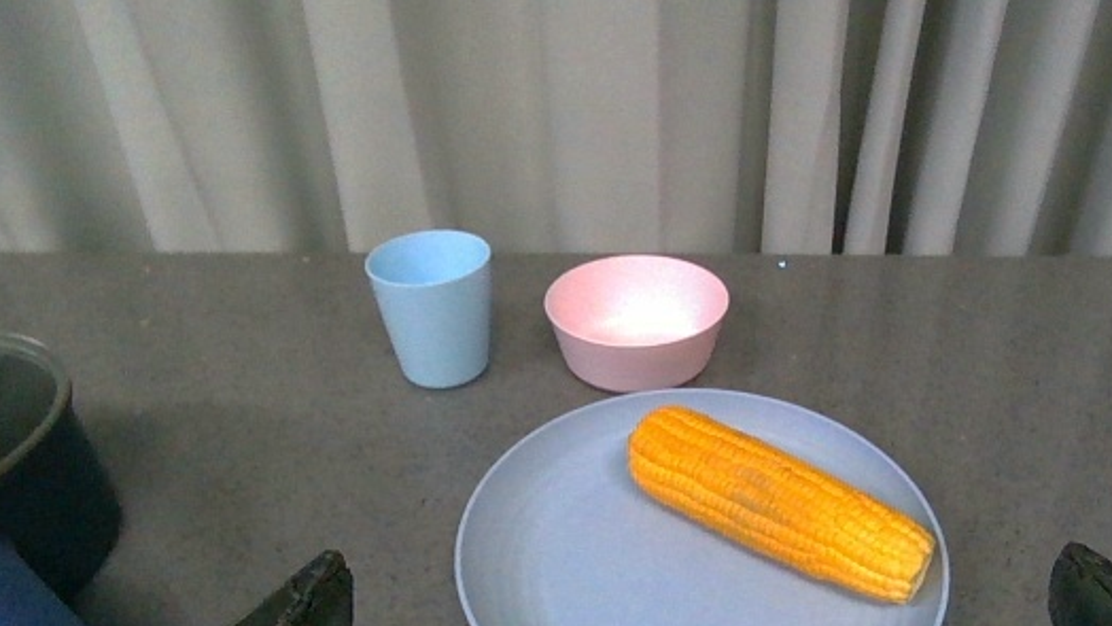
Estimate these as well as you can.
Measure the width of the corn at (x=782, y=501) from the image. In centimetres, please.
4.9 cm
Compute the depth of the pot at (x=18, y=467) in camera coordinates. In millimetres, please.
366 mm
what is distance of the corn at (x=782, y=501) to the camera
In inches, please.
15.3 in
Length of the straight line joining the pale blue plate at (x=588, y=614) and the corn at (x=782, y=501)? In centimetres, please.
10.2 cm
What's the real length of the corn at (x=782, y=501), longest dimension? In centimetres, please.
15.5 cm
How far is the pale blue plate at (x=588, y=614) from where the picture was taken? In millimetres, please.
386 mm
